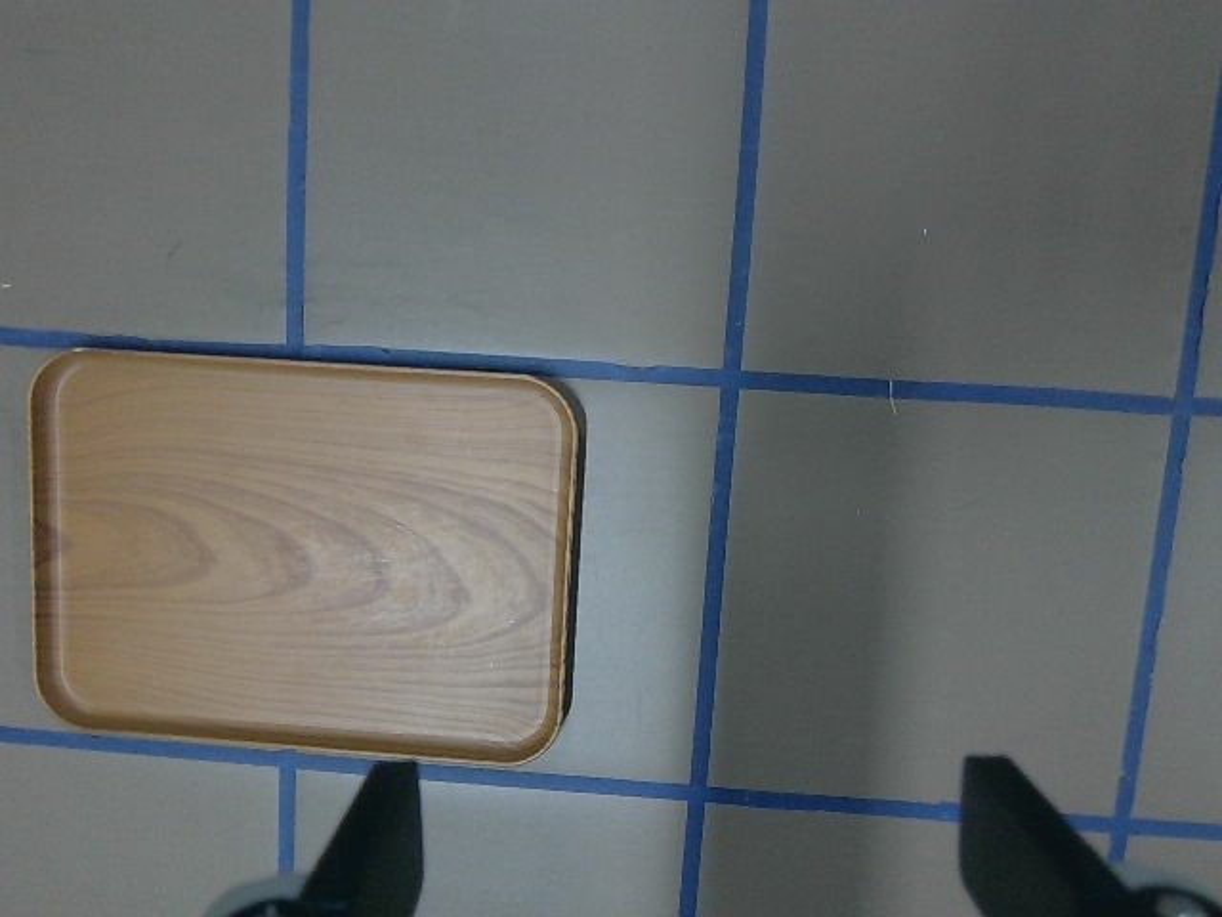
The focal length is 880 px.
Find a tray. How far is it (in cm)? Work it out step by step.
Pixel: (298, 554)
Edge pixels: (35, 539), (571, 573)
Size in the image = sqrt((571 - 35)**2 + (573 - 539)**2) = 537 px
Actual size ~ 31.3 cm
Depth = focal length * actual size / size in the image = 880 * 31.3 / 537 = 51.3 cm
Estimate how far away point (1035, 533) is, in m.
0.49
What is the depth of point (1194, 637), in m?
0.49
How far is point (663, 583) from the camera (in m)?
0.50
